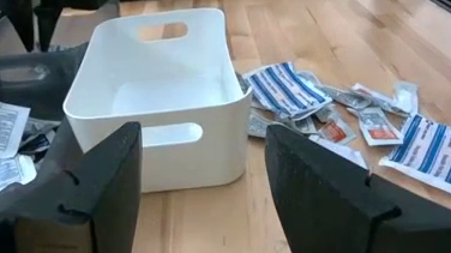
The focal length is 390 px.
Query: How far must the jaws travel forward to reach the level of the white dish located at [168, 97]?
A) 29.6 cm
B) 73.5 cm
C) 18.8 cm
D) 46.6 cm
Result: A)
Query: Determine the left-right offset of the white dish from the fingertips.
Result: Left 1.4 cm
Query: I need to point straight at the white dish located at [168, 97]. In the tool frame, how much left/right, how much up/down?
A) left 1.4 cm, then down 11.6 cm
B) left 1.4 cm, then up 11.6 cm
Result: A)
